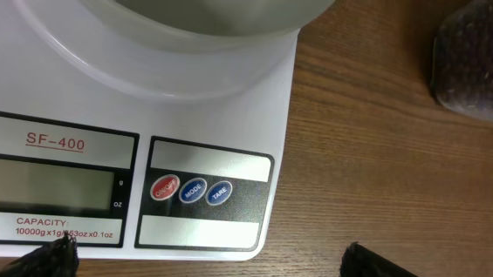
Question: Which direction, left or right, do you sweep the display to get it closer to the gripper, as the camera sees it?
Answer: right

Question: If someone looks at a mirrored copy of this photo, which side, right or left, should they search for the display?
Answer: right

